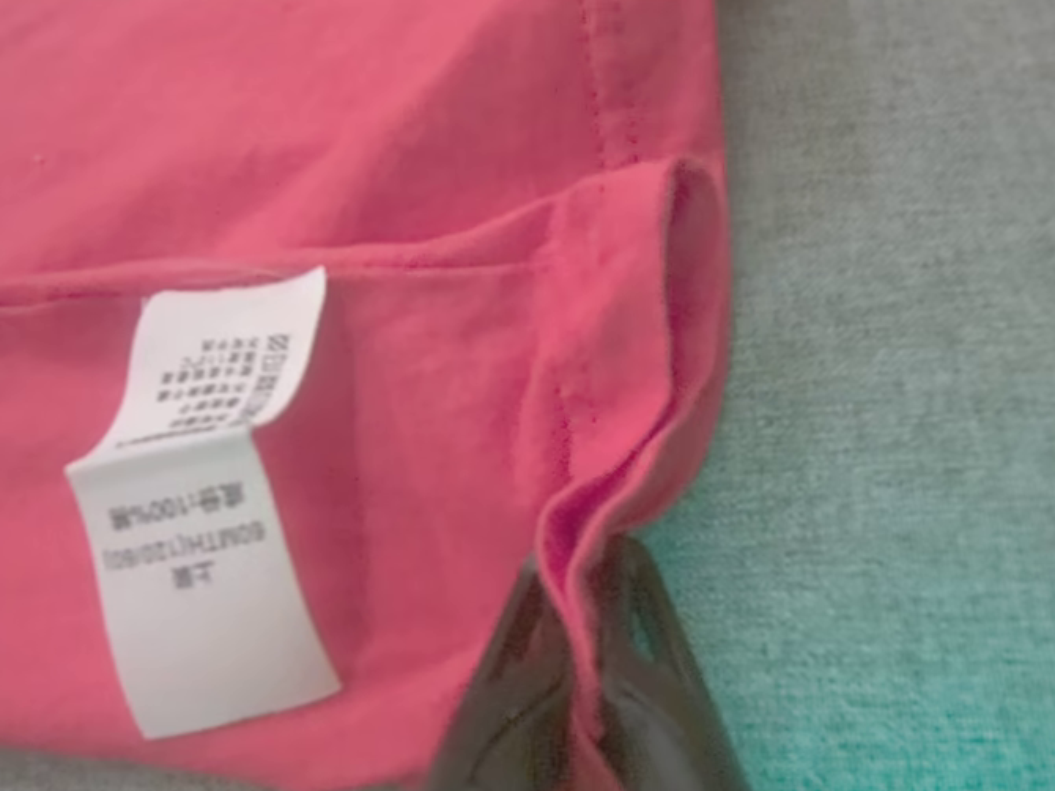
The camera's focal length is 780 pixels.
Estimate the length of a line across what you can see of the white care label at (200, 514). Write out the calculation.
Actual size ~ 6.0 cm
Edges: (193, 291), (208, 726)
Size in the image = sqrt((208 - 193)**2 + (726 - 291)**2) = 435 px
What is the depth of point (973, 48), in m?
0.119
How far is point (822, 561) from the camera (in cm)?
9.4
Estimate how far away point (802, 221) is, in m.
0.112
